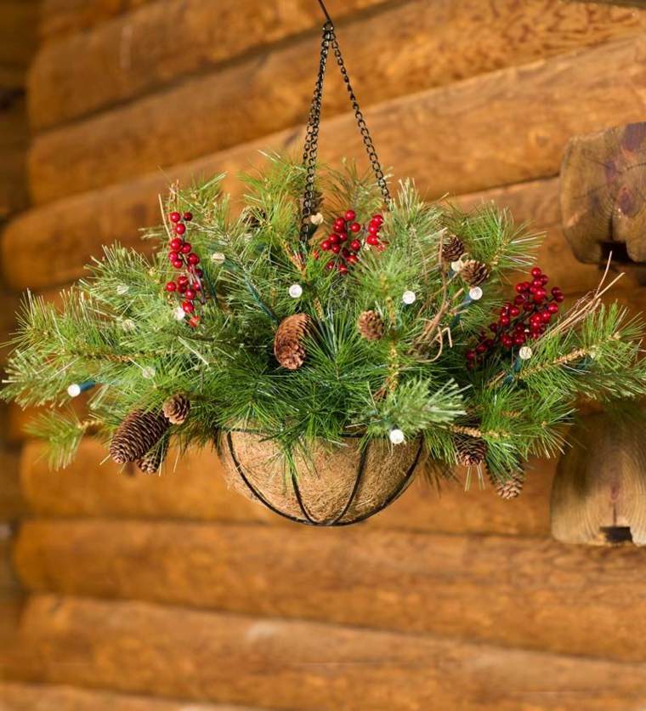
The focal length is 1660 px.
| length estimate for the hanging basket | 0.22 m |
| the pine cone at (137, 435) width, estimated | 0.05 m |
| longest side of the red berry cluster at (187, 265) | 0.14 m |
